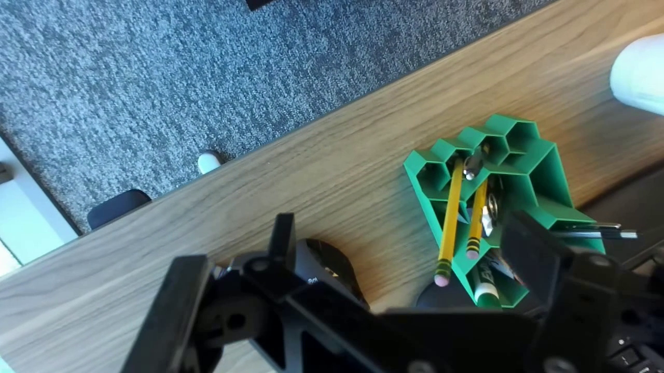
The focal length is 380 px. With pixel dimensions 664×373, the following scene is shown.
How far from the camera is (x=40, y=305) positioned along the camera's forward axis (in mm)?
391

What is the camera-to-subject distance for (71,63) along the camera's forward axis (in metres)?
1.034

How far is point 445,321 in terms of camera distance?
9.4 centimetres

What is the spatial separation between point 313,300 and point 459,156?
27.3cm

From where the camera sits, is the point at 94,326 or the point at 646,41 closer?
the point at 646,41

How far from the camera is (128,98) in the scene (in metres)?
1.062

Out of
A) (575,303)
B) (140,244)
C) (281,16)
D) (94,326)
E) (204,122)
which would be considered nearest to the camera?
(575,303)

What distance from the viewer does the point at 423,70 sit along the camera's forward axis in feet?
1.077

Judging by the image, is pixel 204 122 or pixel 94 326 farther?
pixel 204 122

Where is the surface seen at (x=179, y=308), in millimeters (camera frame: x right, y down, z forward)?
(-38, 31, 96)

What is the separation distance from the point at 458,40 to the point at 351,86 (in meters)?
0.315

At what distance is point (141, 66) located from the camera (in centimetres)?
103.7

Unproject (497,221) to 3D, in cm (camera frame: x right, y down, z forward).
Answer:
(13.4, 2.9, 30.7)

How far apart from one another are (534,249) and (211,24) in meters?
1.056

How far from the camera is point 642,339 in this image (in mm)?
114

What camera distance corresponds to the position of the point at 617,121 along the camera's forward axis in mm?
345

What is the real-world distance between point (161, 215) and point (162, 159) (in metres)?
0.827

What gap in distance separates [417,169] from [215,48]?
88.6 cm

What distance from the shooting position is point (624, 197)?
1.149 feet

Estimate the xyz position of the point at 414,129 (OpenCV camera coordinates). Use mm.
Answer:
(75, -51, 343)

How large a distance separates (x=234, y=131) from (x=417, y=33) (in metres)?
0.575

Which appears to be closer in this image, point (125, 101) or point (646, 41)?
point (646, 41)

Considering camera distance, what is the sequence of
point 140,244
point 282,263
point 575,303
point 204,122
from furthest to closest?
1. point 204,122
2. point 140,244
3. point 282,263
4. point 575,303
